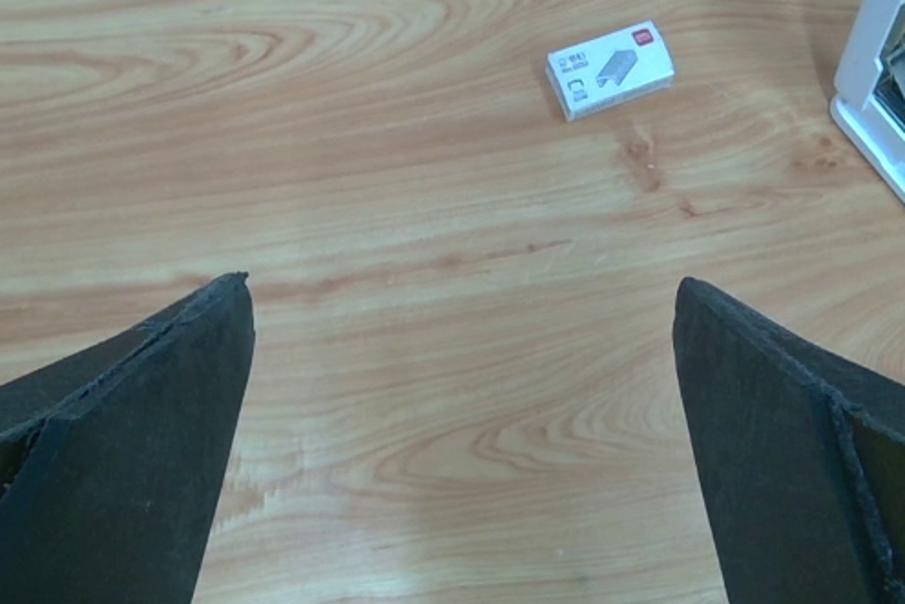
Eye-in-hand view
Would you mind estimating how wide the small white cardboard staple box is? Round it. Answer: 3 centimeters
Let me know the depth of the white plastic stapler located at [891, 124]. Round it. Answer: 36 centimeters
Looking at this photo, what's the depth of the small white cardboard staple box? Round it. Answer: 37 centimeters
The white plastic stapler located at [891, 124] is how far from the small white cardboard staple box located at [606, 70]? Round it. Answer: 13 centimeters
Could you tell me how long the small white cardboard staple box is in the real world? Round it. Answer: 6 centimeters
